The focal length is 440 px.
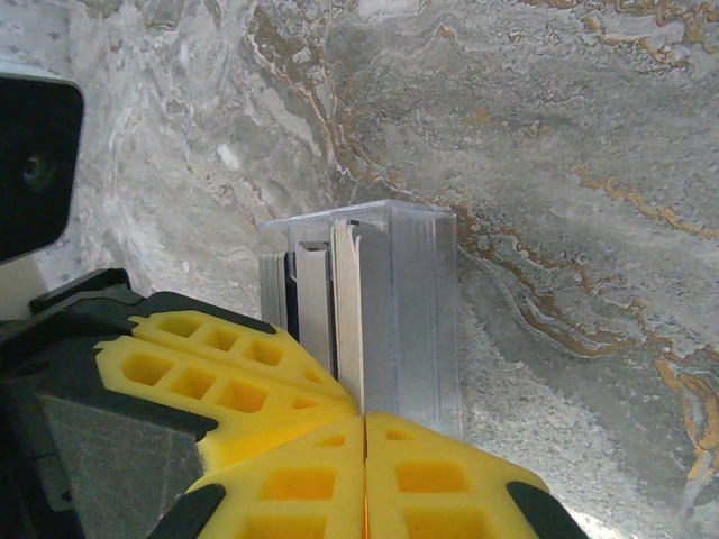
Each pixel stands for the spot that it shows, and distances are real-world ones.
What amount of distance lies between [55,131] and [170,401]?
0.229ft

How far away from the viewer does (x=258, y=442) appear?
0.303ft

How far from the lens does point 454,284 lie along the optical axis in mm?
180

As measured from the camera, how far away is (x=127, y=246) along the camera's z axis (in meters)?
0.479

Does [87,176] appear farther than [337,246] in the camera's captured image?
Yes

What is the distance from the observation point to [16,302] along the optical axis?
0.405 ft

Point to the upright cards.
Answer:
(346,302)

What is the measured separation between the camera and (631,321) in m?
0.137

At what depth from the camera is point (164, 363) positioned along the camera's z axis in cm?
10.6

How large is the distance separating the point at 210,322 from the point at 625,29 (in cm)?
15.3

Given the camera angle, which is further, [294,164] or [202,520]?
[294,164]

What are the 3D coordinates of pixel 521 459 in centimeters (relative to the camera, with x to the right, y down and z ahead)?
(6.1, 7.3, 16.7)

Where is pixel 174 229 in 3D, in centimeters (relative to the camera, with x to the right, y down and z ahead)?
(-16.4, -3.5, 38.4)

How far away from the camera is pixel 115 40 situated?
18.20 inches

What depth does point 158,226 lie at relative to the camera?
1.342 ft

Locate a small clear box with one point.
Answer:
(421,302)

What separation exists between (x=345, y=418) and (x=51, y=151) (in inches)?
3.69

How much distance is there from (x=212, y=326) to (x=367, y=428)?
0.062 m

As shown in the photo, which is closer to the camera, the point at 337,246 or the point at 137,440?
the point at 137,440
